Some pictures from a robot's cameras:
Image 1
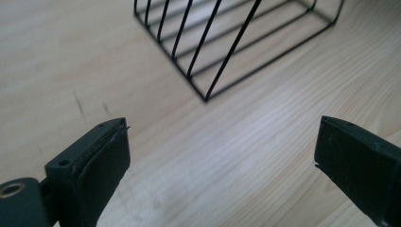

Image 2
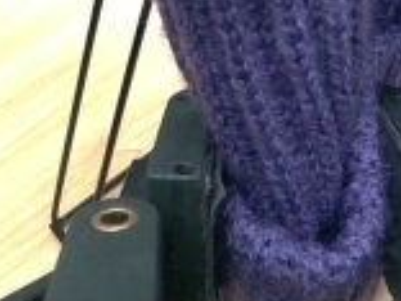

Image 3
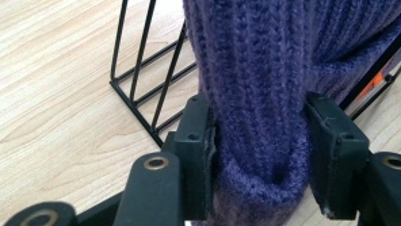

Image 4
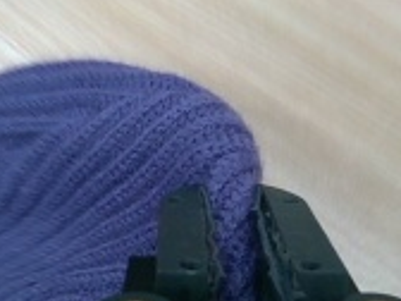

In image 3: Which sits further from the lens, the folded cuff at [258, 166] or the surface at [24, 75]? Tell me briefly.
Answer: My answer is the surface at [24, 75].
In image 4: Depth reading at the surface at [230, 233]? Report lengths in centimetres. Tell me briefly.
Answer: About 10.5 cm.
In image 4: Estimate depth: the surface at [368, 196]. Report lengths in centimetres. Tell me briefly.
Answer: It's roughly 16.4 cm from the lens.
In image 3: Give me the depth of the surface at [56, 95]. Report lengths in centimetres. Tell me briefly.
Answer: Approximately 25.6 cm.
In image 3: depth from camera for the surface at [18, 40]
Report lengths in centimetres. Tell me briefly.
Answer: I'd estimate 28.8 cm.
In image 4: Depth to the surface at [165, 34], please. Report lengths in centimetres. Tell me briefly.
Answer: That's 19.2 cm.
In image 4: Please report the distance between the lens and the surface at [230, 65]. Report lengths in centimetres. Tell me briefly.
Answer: Close to 18.6 cm.
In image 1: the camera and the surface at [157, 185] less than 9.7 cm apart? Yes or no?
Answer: no
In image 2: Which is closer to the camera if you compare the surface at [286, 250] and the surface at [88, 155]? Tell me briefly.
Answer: It's the surface at [286, 250].
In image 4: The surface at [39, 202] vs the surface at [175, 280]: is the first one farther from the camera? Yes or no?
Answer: yes
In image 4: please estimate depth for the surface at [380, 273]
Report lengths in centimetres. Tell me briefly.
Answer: 15.3 cm, roughly.
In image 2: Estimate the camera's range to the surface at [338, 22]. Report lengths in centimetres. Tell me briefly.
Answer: Close to 6.0 cm.
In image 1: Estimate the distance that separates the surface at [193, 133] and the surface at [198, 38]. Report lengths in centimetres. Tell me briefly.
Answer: Around 11.8 cm, point to point.
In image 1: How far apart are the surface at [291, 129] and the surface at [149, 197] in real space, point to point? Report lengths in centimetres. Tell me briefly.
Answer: It comes to 13.4 cm.
